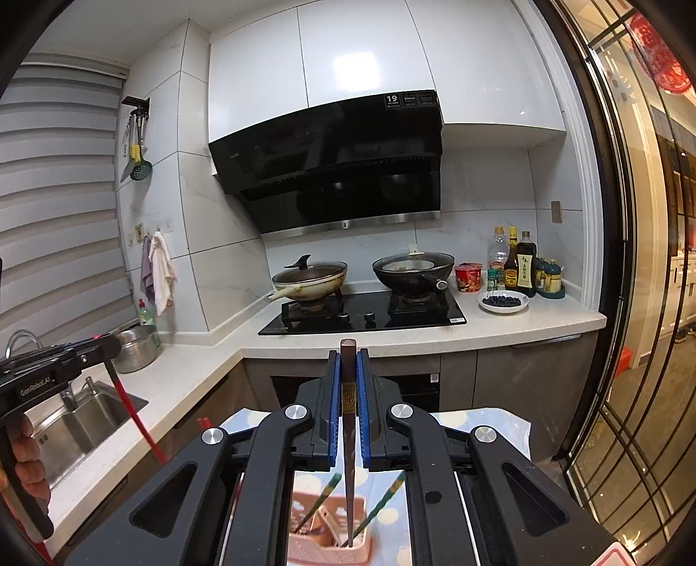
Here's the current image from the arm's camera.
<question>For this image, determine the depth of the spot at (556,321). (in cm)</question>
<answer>The spot at (556,321) sits about 69.8 centimeters away.</answer>
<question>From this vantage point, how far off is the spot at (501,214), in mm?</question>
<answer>1135 millimeters.</answer>
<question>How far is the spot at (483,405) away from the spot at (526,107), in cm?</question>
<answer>About 108.9 centimeters.</answer>
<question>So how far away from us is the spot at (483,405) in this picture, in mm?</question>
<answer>About 799 millimeters from the camera.</answer>
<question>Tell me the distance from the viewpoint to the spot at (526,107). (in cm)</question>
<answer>Its depth is about 64.4 centimeters.</answer>
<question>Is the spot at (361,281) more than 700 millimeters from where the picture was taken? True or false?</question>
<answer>true</answer>
